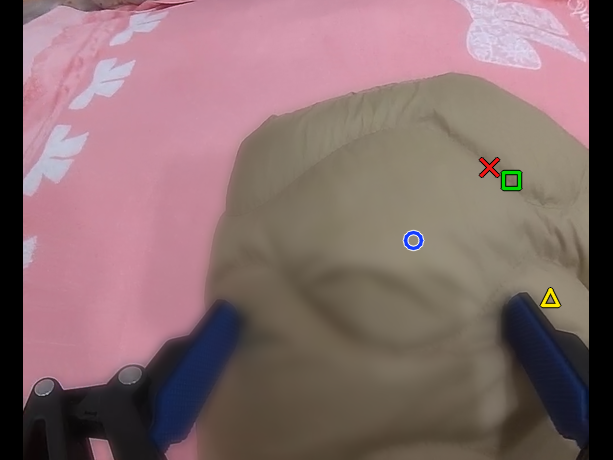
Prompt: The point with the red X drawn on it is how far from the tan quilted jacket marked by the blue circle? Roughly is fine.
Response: 5cm

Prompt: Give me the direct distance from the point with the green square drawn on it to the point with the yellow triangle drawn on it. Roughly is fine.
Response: 5cm

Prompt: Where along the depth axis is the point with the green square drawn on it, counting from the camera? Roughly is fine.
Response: 12cm

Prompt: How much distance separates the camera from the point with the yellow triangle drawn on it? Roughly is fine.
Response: 11cm

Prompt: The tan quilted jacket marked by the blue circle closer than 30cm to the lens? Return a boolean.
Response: true

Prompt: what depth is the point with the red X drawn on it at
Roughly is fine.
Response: 12cm

